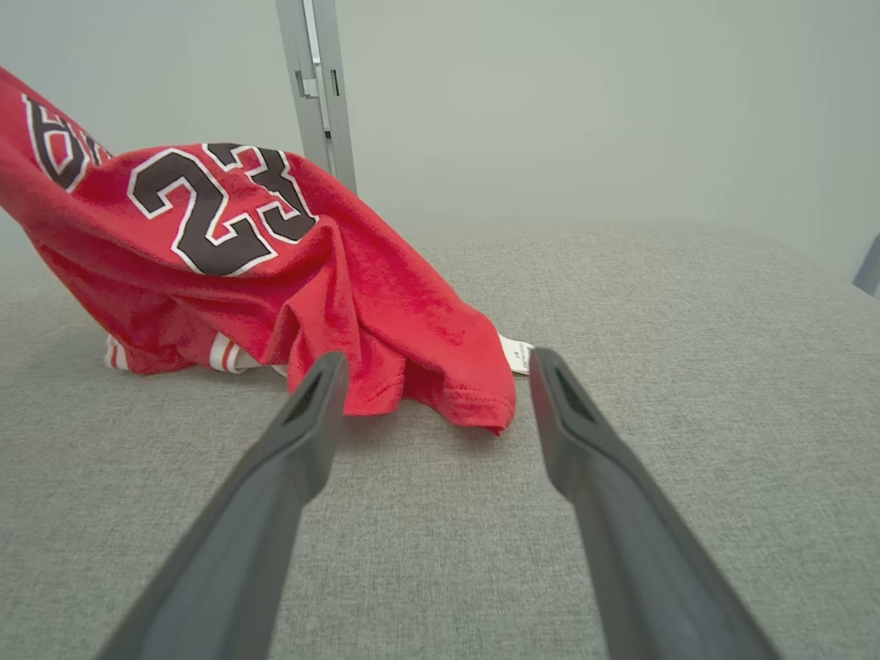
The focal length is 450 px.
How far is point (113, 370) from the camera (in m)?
0.286
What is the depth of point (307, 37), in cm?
65.2
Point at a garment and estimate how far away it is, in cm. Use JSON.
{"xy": [212, 246], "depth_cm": 23.4}
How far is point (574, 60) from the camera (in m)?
0.659
